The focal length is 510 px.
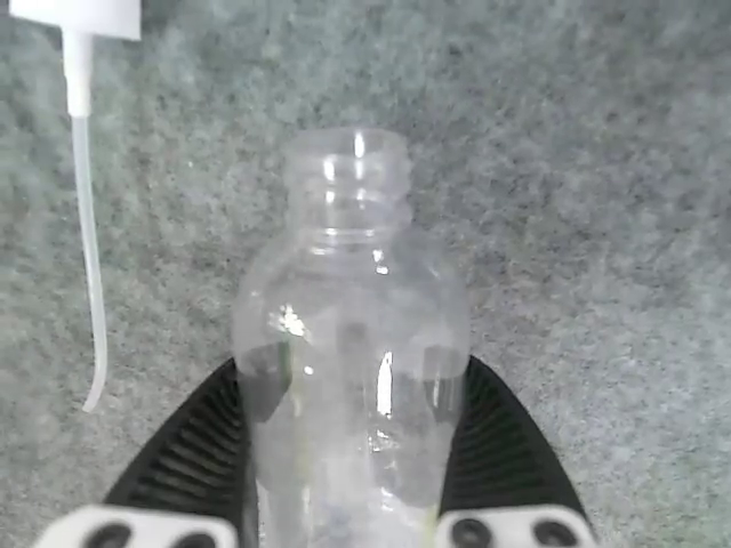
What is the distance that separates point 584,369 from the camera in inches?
6.02

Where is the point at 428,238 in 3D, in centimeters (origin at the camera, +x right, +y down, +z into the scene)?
(1.3, -0.9, 13.1)

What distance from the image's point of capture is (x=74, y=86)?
10.9cm

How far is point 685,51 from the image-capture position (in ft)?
0.38

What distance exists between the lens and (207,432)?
9.8 cm

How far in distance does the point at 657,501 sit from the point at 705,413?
1.53 inches

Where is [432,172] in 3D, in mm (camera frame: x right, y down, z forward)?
(14, -26, 129)

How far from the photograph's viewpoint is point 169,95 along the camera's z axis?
0.12 meters

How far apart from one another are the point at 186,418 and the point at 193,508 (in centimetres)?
2.3

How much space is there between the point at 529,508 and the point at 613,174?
0.09 m

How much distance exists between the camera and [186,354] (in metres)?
0.15

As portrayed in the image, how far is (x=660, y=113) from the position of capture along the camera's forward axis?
0.397 feet

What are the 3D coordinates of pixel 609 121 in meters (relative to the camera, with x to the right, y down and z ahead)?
(0.055, -0.036, 0.122)

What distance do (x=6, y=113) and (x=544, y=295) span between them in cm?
14.5

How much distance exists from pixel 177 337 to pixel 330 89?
84mm

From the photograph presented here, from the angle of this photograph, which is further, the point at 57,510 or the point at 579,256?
the point at 57,510

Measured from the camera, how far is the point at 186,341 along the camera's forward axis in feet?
0.50

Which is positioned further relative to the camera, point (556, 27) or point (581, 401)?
point (581, 401)

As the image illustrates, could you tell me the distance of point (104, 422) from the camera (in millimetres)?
167

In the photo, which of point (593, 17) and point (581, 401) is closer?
point (593, 17)

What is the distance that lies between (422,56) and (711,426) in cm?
14.2
